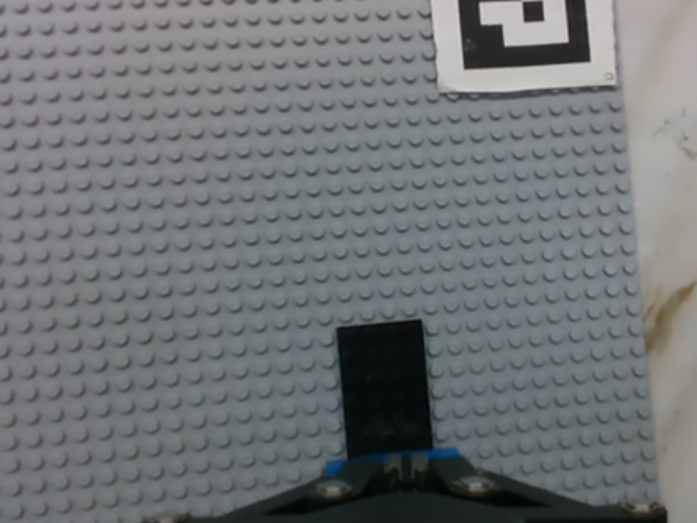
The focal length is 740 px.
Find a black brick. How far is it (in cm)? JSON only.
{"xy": [385, 390], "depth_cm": 27.4}
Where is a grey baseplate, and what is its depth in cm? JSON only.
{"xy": [133, 221], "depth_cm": 26.5}
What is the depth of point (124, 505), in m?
0.265
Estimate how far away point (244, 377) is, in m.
0.271
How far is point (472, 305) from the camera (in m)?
0.282
